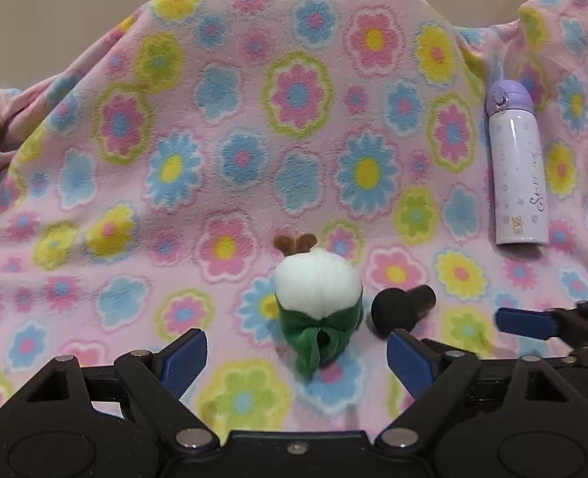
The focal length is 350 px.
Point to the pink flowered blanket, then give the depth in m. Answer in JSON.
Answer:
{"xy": [249, 135], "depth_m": 0.315}

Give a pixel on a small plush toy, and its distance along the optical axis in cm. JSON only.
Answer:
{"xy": [318, 304], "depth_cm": 21.2}

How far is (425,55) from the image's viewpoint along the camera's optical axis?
0.30 metres

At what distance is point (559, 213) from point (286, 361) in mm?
344

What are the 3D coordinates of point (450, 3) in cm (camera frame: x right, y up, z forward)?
(18.2, 28.0, 31.2)

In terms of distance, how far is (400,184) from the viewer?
1.100 ft

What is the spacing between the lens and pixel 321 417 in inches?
7.97

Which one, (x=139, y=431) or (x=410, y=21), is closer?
(x=139, y=431)

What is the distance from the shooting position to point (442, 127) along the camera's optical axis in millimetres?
326

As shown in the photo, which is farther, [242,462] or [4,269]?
[4,269]

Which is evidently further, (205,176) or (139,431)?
(205,176)

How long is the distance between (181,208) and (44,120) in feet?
0.69

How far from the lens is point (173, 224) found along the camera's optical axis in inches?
12.46

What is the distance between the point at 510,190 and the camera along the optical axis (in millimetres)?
314

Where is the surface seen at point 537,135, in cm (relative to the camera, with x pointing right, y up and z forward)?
(27.4, 12.0, 31.2)

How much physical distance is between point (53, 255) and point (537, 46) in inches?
22.52

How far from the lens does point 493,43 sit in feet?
1.08

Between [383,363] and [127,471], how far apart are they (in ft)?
0.72

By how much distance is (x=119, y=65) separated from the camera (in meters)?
0.28
